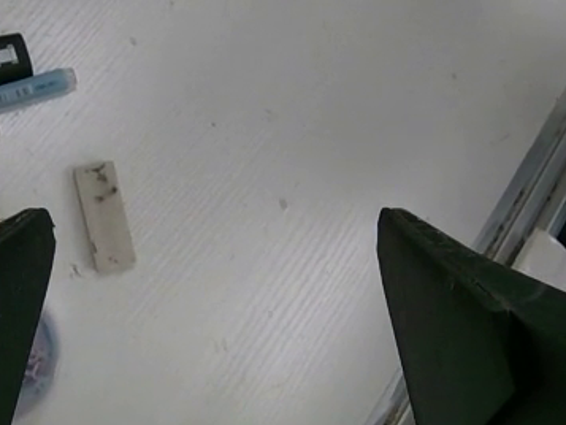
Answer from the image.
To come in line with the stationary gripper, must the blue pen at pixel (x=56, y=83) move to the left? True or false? False.
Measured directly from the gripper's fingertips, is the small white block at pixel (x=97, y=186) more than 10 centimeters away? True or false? True.
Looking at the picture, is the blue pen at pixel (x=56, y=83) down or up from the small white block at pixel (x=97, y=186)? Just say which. Up.
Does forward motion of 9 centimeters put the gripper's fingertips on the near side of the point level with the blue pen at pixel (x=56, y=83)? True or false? True.
